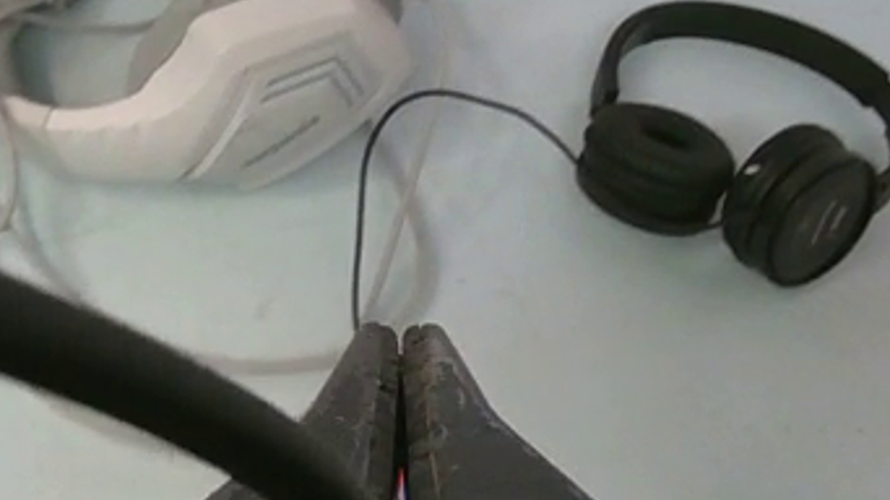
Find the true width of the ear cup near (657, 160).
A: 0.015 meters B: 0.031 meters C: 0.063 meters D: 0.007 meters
C
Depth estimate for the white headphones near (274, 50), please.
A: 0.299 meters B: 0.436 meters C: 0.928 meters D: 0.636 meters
B
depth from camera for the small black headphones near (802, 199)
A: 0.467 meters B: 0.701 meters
A
